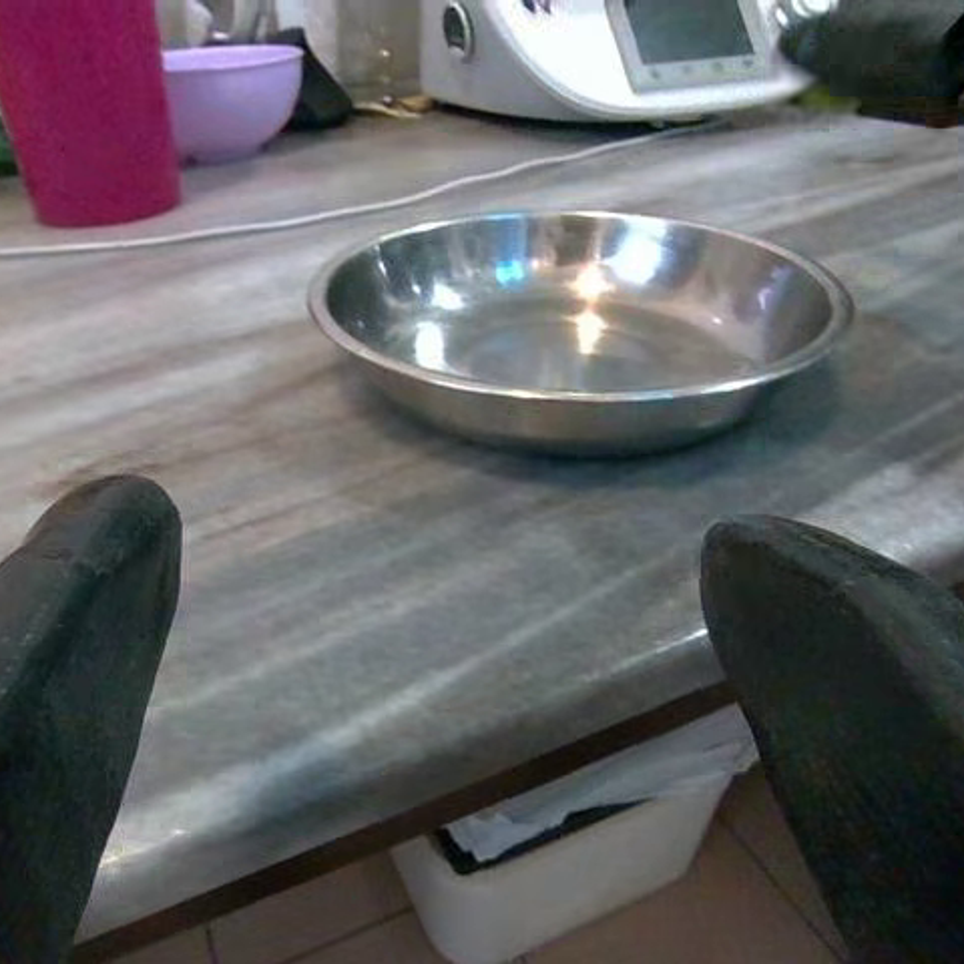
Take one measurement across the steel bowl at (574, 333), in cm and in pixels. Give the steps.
Real size: about 13.7 cm
Endpoints: (326, 333), (842, 333)
Size in pixels = 842 - 326 = 516 px
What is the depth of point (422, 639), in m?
0.16
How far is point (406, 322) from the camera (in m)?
0.28
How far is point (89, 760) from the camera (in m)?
0.07
